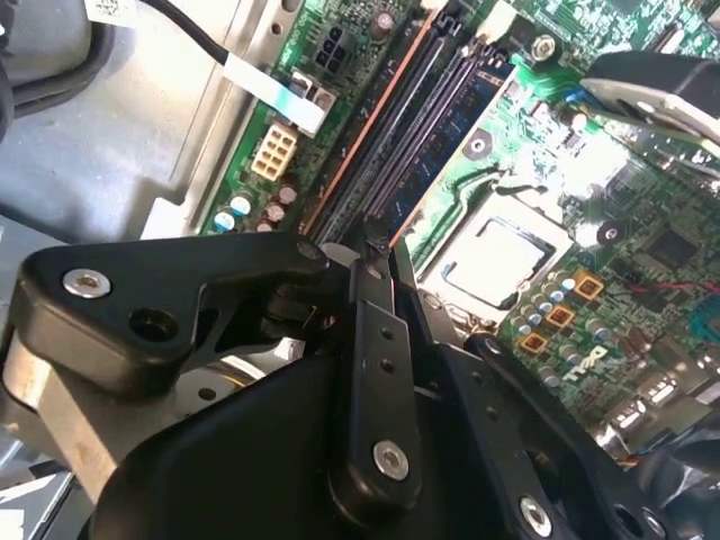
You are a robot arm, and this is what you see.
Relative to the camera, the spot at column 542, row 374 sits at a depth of 23.2cm.
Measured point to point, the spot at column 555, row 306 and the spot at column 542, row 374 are 4.6cm apart.
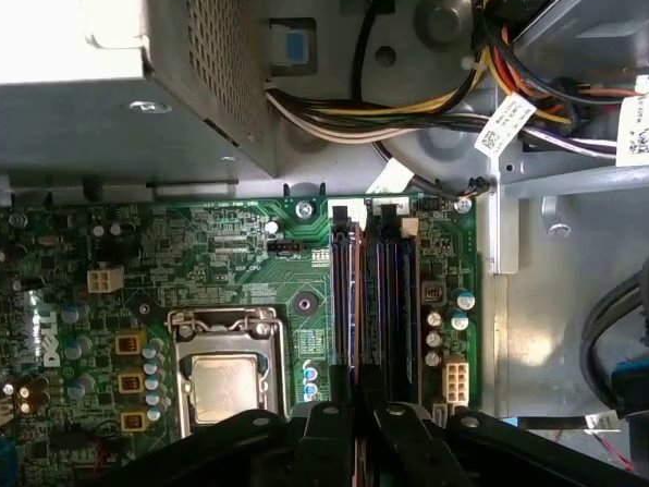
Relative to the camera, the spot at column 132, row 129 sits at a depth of 8.3cm.
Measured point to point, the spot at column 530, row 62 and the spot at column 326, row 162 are 9.3cm apart.
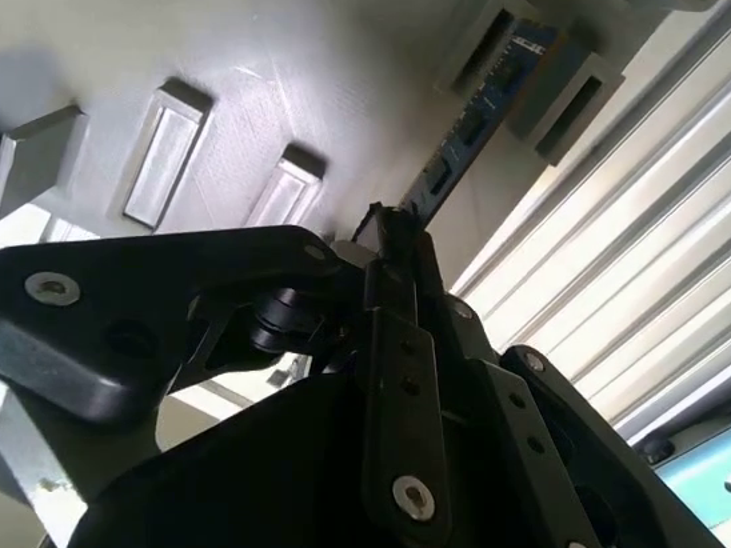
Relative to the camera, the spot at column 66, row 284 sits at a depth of 7.5cm.
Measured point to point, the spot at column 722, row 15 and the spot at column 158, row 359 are 21.4cm apart.
